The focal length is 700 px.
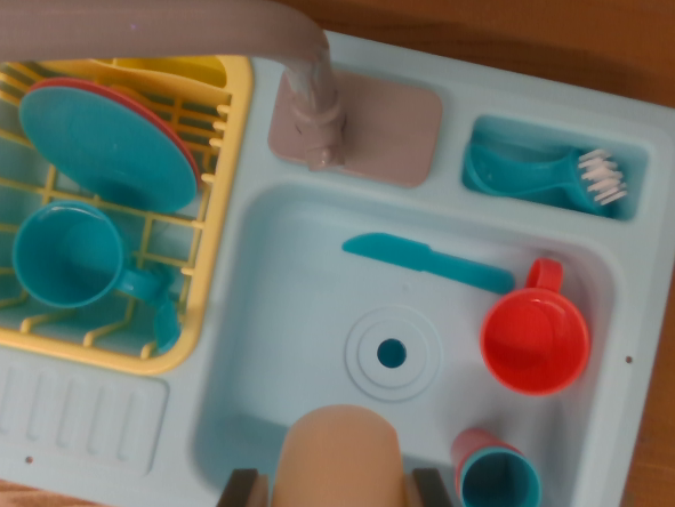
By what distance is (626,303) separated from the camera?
1.207ft

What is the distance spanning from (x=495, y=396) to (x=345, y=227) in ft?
0.453

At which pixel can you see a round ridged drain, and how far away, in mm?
(391, 353), 430 mm

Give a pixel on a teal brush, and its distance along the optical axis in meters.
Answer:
[549, 174], 0.381 meters

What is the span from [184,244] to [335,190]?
113 millimetres

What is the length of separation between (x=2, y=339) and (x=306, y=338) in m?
0.168

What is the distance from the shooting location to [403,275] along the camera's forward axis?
1.408 feet

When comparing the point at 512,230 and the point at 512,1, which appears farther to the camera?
the point at 512,1

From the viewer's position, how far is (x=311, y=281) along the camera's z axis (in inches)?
16.96

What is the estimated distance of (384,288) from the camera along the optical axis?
430mm

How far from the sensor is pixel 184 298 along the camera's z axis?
16.20 inches

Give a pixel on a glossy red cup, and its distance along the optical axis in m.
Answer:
[535,340], 0.423 m

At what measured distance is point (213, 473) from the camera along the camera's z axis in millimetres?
385

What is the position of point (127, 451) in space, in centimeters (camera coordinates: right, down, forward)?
(-11.2, 10.6, 37.3)

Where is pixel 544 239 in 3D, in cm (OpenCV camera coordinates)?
(11.1, -0.8, 37.6)

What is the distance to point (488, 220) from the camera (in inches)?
14.52

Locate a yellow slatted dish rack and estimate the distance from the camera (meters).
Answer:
(218, 202), 0.362 meters

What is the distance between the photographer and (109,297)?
0.425 metres

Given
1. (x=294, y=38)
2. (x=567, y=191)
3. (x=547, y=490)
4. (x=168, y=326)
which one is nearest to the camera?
(x=294, y=38)

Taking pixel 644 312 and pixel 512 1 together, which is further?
pixel 512 1

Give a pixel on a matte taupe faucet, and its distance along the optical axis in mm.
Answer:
[298, 66], 243 mm

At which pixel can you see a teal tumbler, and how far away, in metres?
[496, 480], 0.419 metres

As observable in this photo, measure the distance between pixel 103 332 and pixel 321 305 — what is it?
128mm
